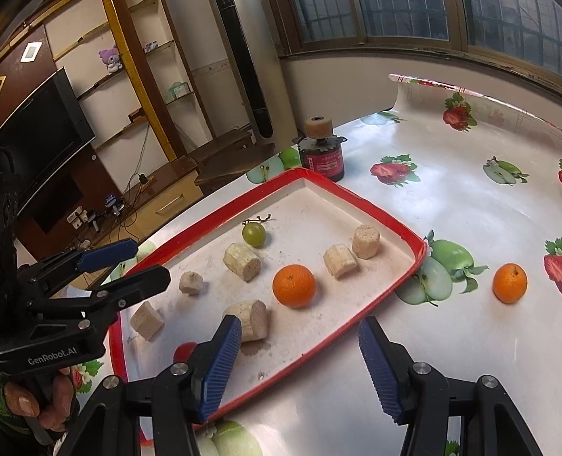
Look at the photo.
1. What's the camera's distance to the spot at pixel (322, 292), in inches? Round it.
about 8 in
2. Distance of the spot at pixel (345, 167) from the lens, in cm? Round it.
about 36 cm
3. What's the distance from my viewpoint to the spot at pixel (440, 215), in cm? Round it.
about 24 cm
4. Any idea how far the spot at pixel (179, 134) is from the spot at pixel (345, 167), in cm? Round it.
about 191 cm
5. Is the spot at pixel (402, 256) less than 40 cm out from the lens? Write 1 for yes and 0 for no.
1
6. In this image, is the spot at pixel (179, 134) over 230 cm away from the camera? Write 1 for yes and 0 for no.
0
